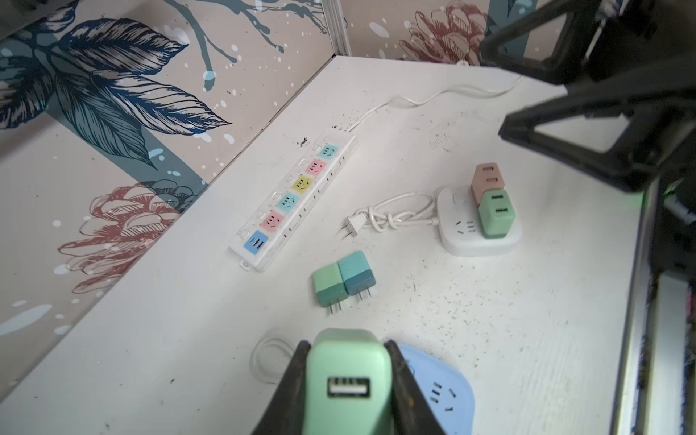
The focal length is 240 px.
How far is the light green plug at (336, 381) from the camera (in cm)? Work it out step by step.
Actual size ≈ 2.5 cm
Edge pixels: (306, 381), (391, 381)
Size in pixels = 391 − 306 = 85 px
Distance = focal length × actual size / size in pixels = 240 × 2.5 / 85 = 7.1 cm
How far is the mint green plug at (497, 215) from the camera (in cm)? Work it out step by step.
Actual size ≈ 5.5 cm
Edge pixels: (491, 190), (503, 236)
Size in pixels = √((503 − 491)² + (236 − 190)²) = 48 px
Distance = focal length × actual size / size in pixels = 240 × 5.5 / 48 = 27.5 cm
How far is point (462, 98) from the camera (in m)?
0.513
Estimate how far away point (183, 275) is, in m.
0.449
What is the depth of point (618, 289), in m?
0.279
